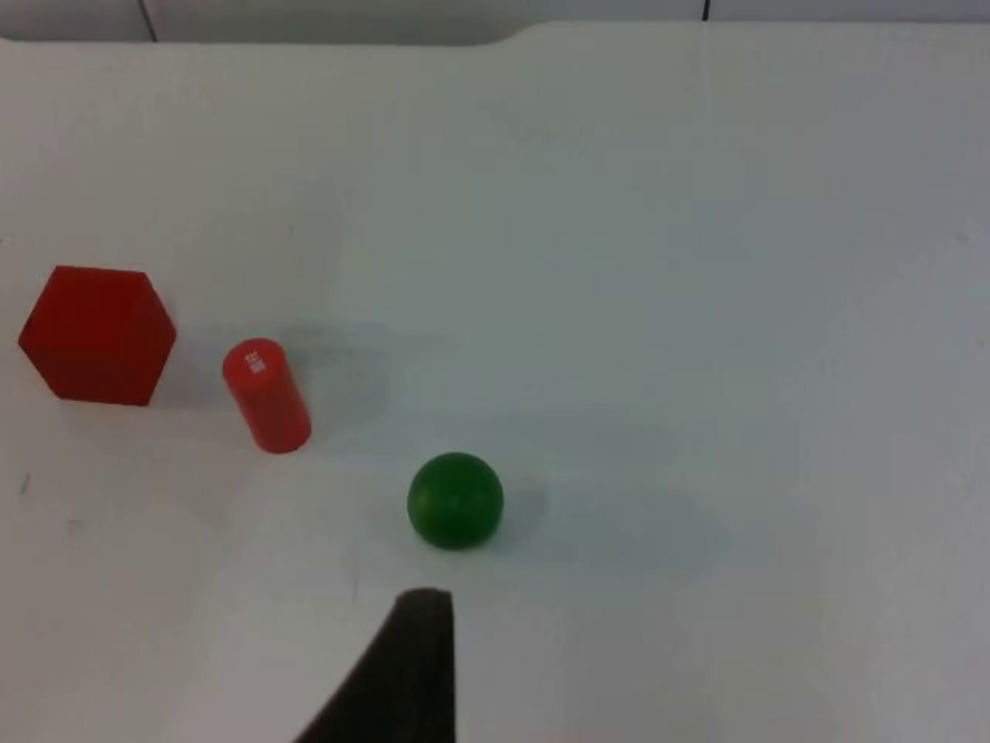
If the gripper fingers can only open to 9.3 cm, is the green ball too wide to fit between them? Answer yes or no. no
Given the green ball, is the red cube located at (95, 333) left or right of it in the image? left
